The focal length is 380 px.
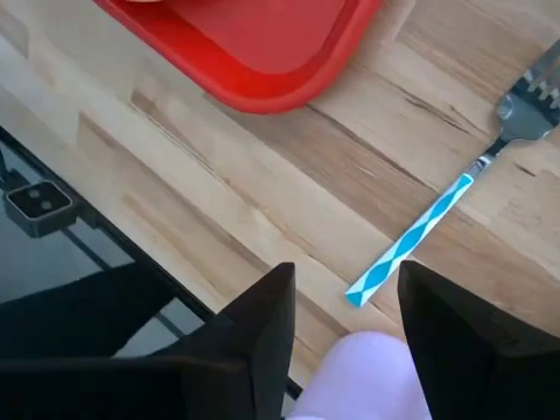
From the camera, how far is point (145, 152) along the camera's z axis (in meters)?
0.33

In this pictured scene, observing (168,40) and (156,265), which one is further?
(156,265)

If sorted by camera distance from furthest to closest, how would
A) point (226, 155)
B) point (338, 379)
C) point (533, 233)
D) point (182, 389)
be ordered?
point (226, 155)
point (338, 379)
point (533, 233)
point (182, 389)

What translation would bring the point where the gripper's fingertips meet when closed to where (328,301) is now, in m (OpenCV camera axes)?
(0.018, 0.051, 0.180)

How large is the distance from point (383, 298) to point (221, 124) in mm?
169

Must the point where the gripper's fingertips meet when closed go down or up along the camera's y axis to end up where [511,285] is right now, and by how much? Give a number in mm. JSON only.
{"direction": "down", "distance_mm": 25}

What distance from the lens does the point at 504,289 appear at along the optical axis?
0.21m

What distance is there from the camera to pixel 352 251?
0.852 feet

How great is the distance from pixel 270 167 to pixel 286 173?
0.01 meters

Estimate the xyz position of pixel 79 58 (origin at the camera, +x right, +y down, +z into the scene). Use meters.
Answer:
(-0.166, -0.126, 0.330)

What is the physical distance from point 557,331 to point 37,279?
310.2 cm

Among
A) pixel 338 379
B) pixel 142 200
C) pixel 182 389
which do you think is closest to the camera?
pixel 182 389

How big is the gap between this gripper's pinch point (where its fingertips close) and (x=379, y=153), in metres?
0.13

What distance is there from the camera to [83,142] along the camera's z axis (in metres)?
0.37

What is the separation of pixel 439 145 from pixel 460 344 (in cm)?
16.1

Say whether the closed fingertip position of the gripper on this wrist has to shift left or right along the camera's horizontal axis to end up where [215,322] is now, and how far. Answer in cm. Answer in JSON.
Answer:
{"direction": "left", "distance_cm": 3.1}

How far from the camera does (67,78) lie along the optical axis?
13.69 inches

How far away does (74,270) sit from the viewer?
7.840ft

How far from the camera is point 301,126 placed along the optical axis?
0.24 metres

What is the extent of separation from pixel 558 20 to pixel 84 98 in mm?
349

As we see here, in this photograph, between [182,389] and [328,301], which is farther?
[328,301]

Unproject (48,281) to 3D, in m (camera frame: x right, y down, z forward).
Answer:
(-1.532, 0.477, 2.632)

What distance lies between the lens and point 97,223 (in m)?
0.41

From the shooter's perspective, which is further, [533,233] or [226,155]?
[226,155]

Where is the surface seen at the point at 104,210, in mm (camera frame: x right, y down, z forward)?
(-175, 1, 393)

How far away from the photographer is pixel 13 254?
9.040 feet

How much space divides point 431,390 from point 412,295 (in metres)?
0.02
